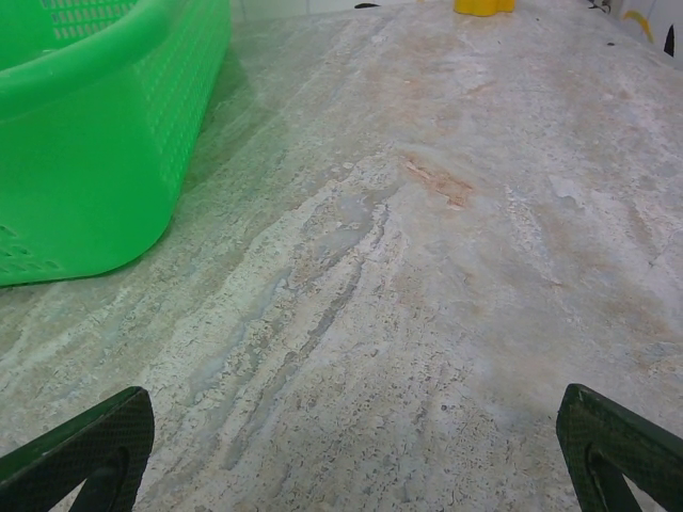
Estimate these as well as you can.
The approach-axis offset between the TCP and the green basket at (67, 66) is 0.049m.
Relative to the gripper, the green basket is on the left.
In the end effector frame, the vertical misalignment between the approach axis and the green basket is 0.070m up.
